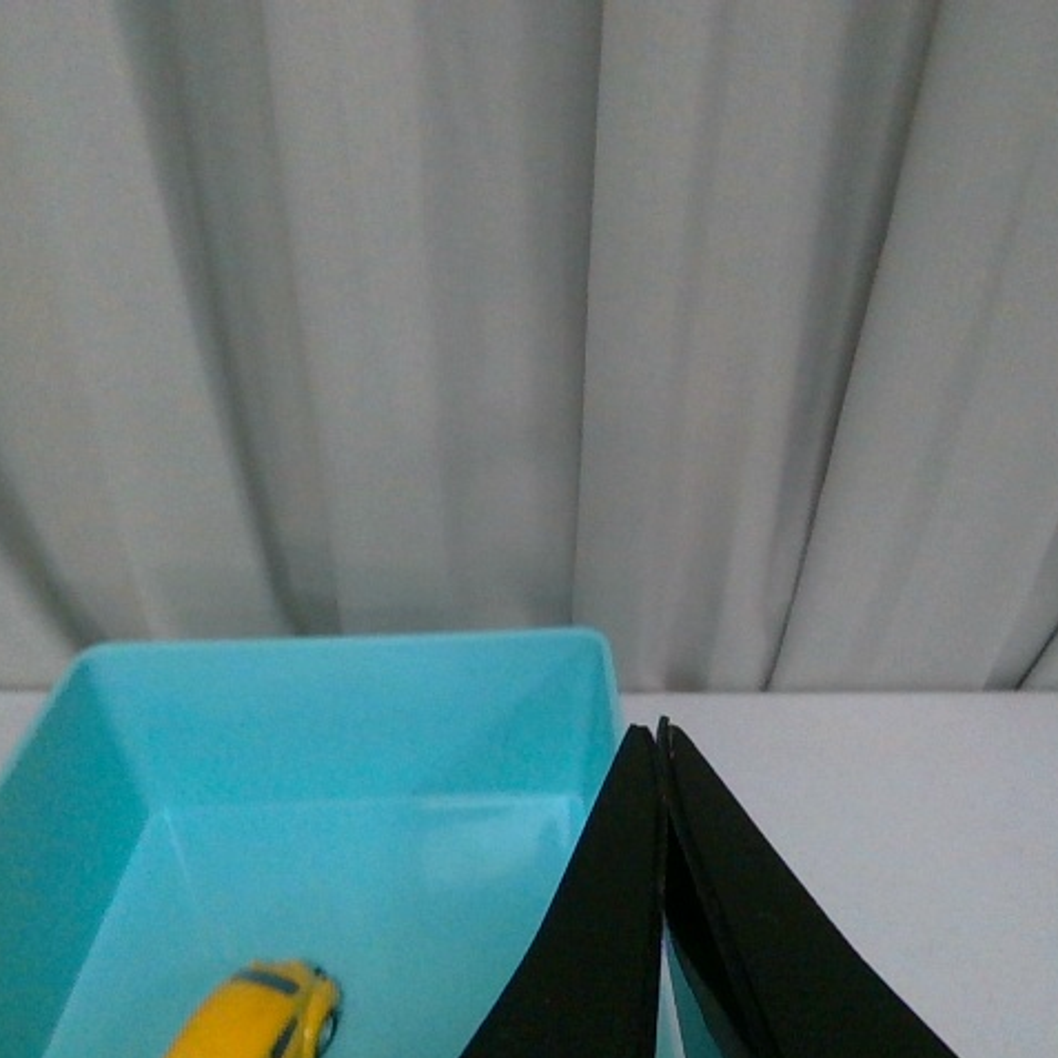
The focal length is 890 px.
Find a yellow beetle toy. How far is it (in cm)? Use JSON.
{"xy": [260, 1023], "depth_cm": 31.2}
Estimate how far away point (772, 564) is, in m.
0.472
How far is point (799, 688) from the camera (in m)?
0.528
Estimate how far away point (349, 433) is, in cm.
41.6
